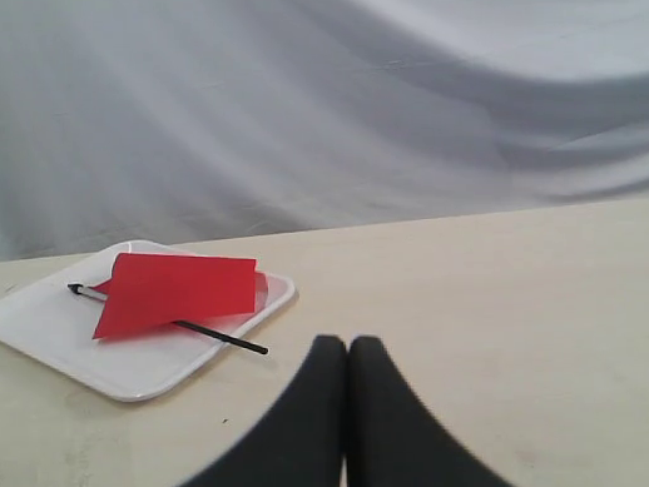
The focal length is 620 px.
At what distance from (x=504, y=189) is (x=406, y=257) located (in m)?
0.75

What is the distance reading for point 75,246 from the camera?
1330 mm

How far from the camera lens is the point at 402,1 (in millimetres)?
1118

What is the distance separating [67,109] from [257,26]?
0.40 m

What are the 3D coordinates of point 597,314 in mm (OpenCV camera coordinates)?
(224, 58, 509)

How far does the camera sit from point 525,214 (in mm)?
692

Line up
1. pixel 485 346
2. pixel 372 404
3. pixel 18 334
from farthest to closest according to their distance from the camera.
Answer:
1. pixel 18 334
2. pixel 485 346
3. pixel 372 404

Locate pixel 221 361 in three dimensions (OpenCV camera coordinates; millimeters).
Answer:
(-84, 96, 509)

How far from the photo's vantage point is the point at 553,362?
460 mm

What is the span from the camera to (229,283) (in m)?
0.57

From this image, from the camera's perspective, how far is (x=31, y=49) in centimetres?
114.2

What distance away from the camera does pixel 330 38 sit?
1.14 meters

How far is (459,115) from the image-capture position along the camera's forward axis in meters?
1.22

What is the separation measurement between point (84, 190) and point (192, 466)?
0.98m

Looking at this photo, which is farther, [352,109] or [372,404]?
[352,109]

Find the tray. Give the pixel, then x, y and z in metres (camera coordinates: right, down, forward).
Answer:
(26,327), at (-0.280, 0.079, 0.592)

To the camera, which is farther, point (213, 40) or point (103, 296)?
point (213, 40)

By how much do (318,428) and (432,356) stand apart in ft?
1.35
